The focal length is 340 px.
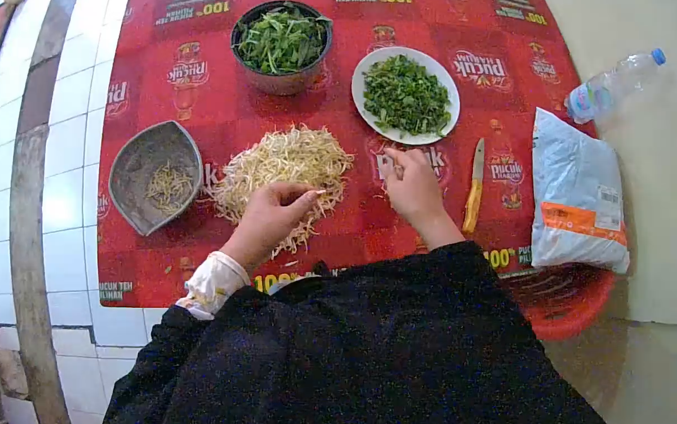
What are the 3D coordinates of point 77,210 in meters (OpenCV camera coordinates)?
(-1.189, -0.021, 1.238)

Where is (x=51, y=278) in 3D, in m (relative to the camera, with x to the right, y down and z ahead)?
(-1.326, 0.298, 1.157)

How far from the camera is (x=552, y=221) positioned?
58.7cm

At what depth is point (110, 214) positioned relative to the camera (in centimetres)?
57.5

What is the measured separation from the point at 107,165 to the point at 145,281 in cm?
25.5

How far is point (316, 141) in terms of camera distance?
0.608 m

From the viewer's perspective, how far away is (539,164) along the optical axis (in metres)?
0.628

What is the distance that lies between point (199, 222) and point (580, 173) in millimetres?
768

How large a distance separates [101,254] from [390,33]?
76.8 cm

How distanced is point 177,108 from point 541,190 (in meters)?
0.760

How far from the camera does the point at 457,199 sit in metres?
0.643

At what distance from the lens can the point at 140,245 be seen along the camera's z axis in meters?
0.576

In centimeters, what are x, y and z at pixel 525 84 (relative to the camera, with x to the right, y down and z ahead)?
(46.6, -31.2, 71.2)

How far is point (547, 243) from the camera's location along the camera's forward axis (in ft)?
1.954

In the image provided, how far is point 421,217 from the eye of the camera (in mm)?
438

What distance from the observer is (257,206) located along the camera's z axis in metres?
0.401
